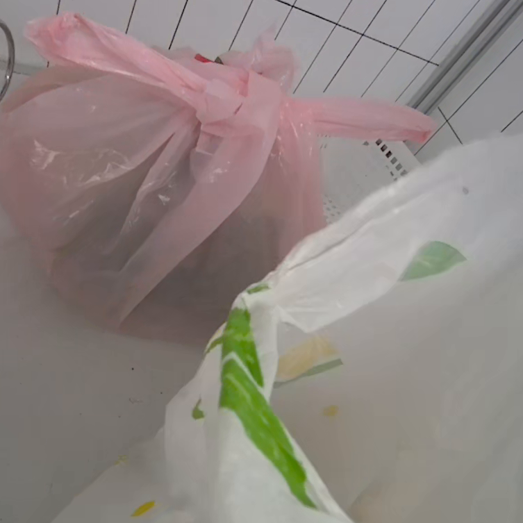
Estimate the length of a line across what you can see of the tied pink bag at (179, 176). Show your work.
Real size ≈ 21.9 cm
Opposite edges: (104, 324), (243, 53)
Apparent size = sqrt((243 - 104)^2 + (324 - 53)^2) = 305 px
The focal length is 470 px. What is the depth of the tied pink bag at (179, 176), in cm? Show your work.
Depth = focal length * real size / apparent size = 470 * 21.9 / 305 = 33.7 cm
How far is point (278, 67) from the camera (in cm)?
31.5
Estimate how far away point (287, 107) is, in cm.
31.1
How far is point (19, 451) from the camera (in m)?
0.323
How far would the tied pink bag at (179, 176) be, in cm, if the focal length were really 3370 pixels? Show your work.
Depth = focal length * real size / apparent size = 3370 * 21.9 / 305 = 242.0 cm
